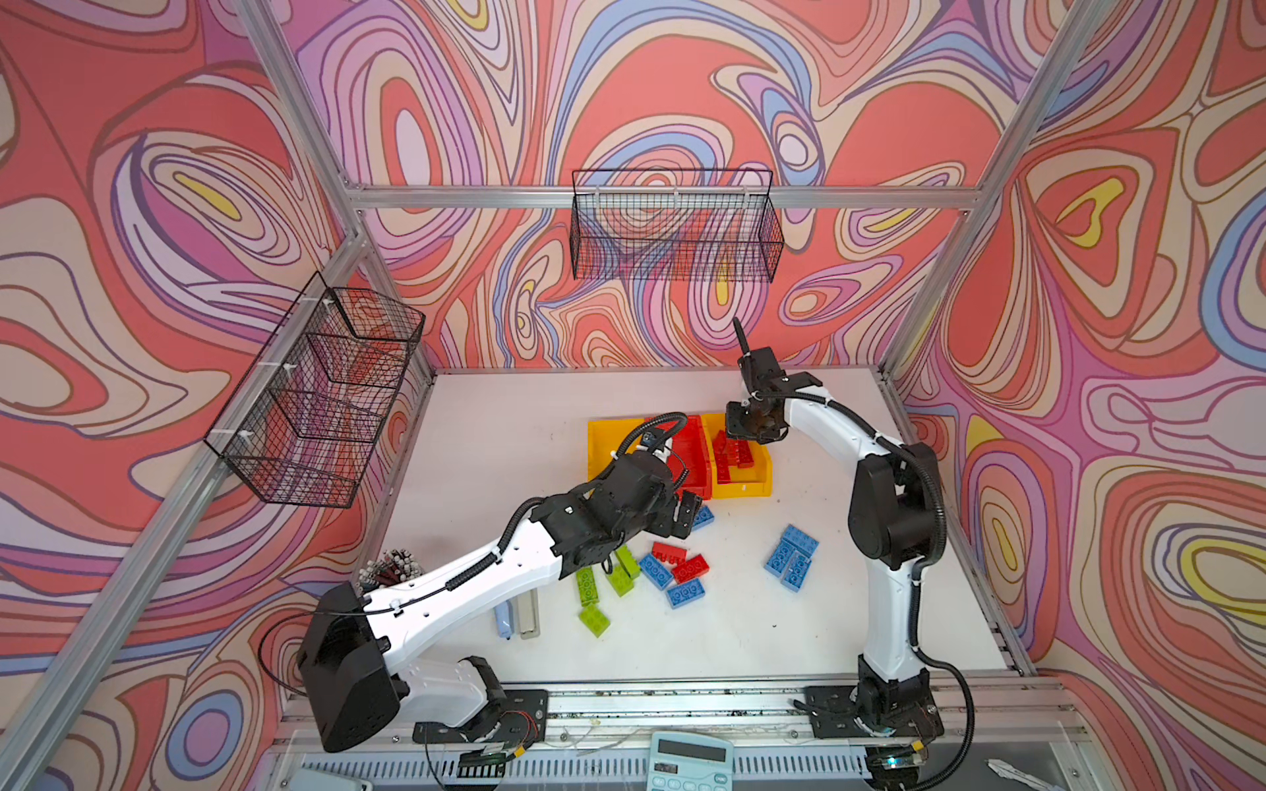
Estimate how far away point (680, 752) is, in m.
0.692
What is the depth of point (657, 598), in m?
0.870
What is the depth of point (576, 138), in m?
0.876
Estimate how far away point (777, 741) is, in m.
0.731
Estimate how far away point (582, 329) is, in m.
1.203
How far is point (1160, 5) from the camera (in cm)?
63.4
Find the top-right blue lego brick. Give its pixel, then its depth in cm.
(795, 539), 92.6 cm
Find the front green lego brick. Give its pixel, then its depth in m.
(598, 623), 0.832 m
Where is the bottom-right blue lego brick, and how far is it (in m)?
(795, 574), 0.883 m
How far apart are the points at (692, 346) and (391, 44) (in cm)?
82.4
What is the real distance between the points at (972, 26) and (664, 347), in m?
0.796
